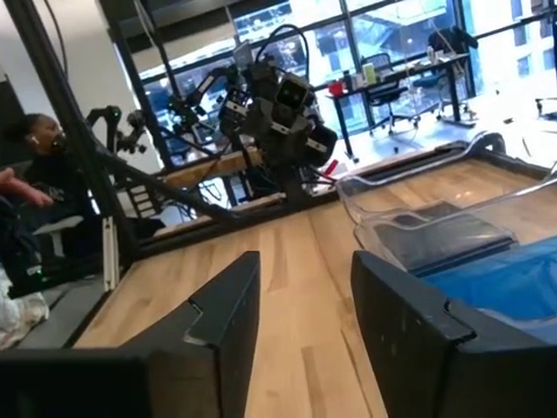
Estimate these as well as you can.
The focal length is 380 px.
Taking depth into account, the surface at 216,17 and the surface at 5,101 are 2.05 m apart.
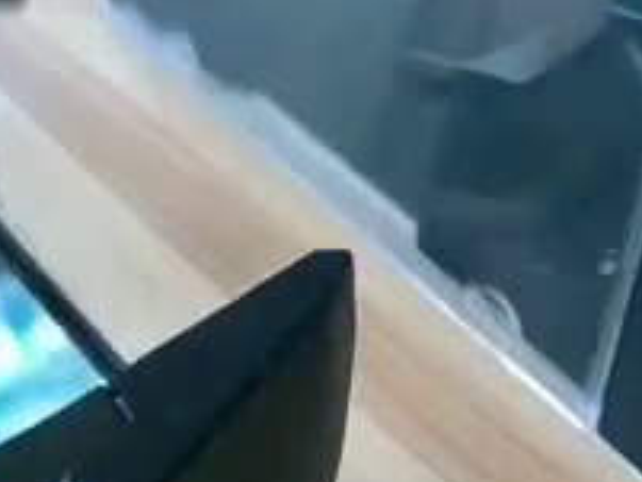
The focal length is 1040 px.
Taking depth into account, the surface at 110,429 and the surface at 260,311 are 0.02 m apart.
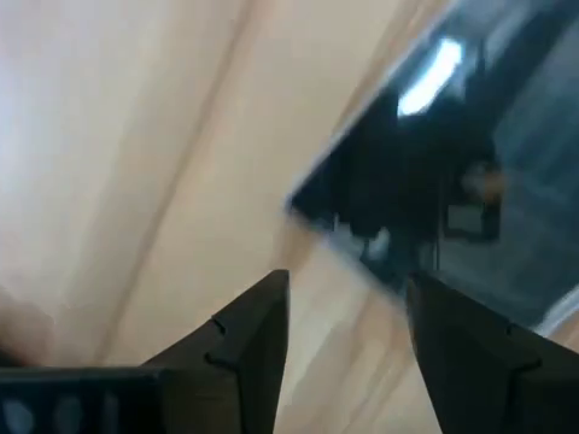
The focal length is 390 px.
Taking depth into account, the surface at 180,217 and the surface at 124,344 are 0.08 m apart.
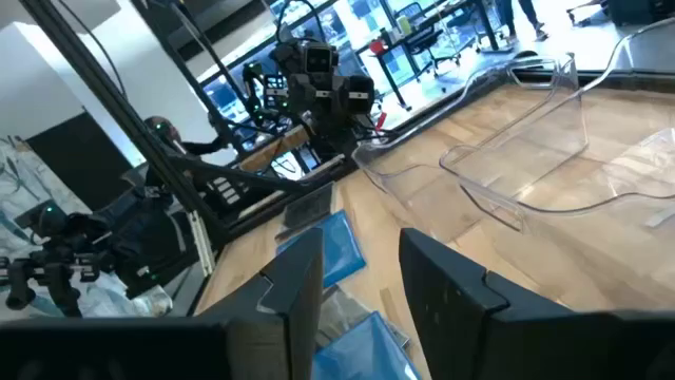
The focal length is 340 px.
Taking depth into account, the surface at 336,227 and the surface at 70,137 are 3.01 m apart.
